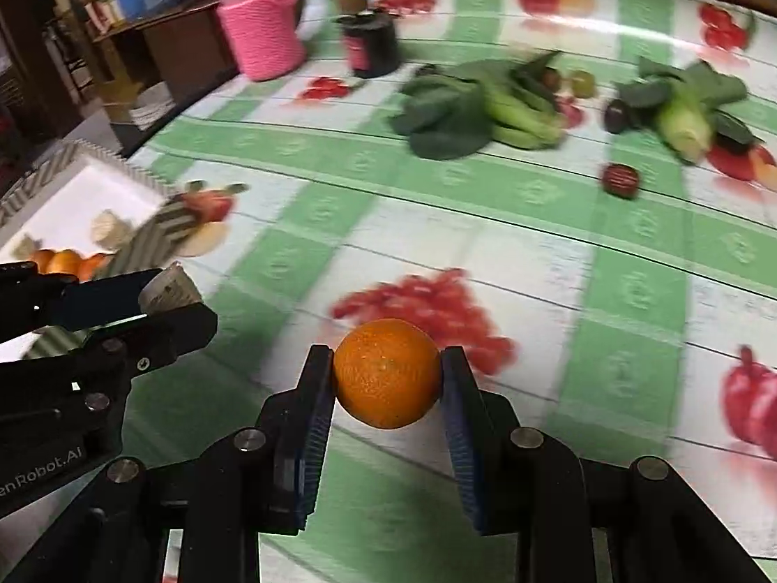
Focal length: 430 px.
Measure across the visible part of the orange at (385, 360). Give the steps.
Actual size ≈ 3.0 cm
Edges: (382, 319), (392, 428)
Size in pixels = √((392 − 382)² + (428 − 319)²) = 109 px
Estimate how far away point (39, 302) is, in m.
0.127
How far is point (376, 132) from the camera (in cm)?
33.1
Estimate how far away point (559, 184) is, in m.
0.254
